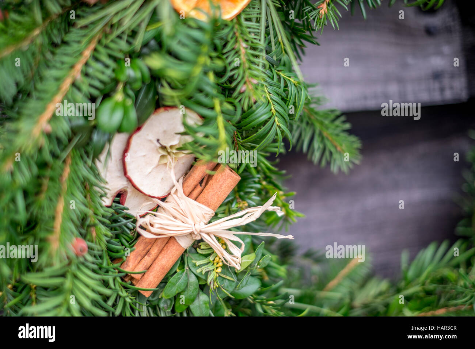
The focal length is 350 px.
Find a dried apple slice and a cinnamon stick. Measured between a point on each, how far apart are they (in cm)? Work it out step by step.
Dried apple slice: at (158, 151), depth: about 19.9 cm
Cinnamon stick: at (173, 245), depth: about 21.4 cm
Offset across the image: about 5.6 cm
Depth offset = 21.4 - 19.9 = 1.5 cm
Total distance = sqrt(offset across the image^2 + depth offset^2) = sqrt(5.6^2 + 1.5^2) = 5.8 cm
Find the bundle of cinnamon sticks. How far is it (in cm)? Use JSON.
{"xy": [170, 246], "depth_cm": 21.4}
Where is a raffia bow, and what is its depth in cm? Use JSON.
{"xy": [196, 227], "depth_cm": 20.7}
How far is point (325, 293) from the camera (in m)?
0.30
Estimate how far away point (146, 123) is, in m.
0.19
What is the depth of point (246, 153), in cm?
20.4
